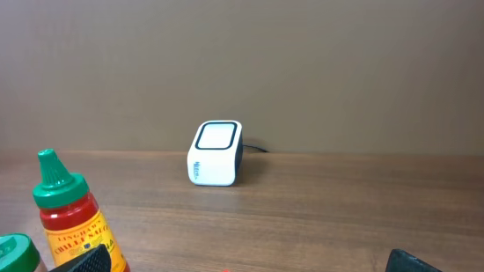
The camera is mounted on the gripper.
[request] If the gripper is at the image centre, which way, left or right, must it move in the image to reach the jar lid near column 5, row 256?
[A] left
[B] right
[reply] A
[request] Should a planner that only sees the right half of the picture be able to grasp the bottle near column 73, row 221?
[A] yes
[B] no
[reply] B
